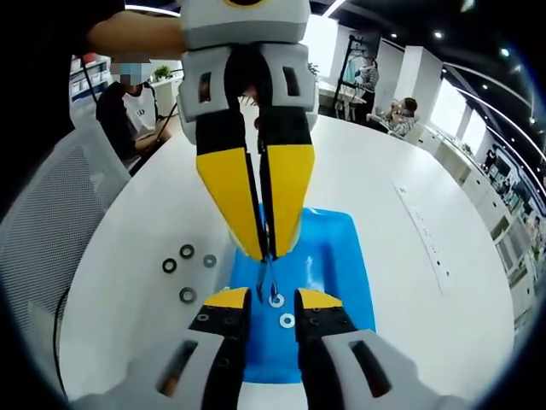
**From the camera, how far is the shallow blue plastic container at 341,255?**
Approximately 0.192 metres

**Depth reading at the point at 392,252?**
Approximately 0.229 metres

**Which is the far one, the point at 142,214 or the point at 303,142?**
The point at 142,214

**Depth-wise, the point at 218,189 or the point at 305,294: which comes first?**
The point at 218,189

